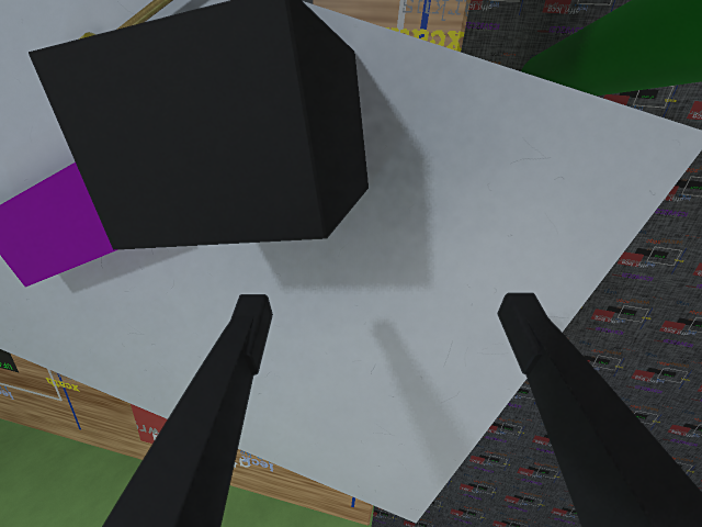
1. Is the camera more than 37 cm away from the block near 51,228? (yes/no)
No
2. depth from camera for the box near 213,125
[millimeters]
99 mm.
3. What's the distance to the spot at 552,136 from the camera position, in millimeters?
Roughly 158 mm from the viewpoint.
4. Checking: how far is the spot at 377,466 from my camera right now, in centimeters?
That's 28.2 cm.
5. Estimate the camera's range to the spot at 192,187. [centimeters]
Depth: 10.9 cm.
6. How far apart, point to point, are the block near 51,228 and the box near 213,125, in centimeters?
The distance is about 19.3 cm.
